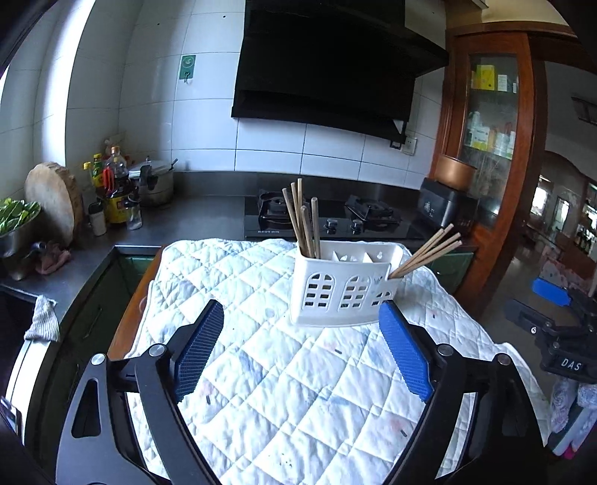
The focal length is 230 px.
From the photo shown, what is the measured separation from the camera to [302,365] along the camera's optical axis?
316 mm

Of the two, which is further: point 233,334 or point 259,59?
point 259,59

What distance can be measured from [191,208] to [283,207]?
386 mm

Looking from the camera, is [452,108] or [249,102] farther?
[452,108]

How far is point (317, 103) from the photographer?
0.92 meters

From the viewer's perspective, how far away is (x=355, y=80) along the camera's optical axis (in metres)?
0.87

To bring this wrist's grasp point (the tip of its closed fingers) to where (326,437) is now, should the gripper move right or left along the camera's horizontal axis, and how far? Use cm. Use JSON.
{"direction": "right", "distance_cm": 3.2}

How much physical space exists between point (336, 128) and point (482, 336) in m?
1.01

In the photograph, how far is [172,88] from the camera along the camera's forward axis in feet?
2.56

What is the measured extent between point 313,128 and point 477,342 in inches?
42.69

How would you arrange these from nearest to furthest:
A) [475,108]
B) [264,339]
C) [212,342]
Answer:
[212,342] → [264,339] → [475,108]

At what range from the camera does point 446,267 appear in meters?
0.92

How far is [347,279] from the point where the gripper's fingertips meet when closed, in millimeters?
234

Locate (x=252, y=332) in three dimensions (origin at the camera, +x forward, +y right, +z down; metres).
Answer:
(0.363, -0.082, 0.155)

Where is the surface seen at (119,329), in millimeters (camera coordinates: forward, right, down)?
(302, -333, 163)

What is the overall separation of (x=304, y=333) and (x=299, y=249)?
0.492 feet

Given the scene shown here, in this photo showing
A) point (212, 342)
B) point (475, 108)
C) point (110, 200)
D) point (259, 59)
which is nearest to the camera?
point (212, 342)

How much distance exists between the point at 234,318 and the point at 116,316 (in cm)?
50.4

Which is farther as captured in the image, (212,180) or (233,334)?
(212,180)

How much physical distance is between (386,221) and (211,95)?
100.3 cm

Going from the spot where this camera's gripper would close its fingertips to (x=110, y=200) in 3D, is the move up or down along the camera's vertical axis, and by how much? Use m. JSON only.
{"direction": "up", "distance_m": 0.177}

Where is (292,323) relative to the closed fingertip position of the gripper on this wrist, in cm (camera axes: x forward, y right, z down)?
(26.5, -1.4, 11.3)

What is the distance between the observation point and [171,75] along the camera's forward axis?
2.445 ft

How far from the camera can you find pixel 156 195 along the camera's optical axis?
32.10 inches

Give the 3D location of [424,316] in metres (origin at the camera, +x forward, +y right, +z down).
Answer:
(0.440, 0.276, 0.168)

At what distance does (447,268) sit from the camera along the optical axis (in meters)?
0.93

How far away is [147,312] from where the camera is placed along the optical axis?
0.35 metres
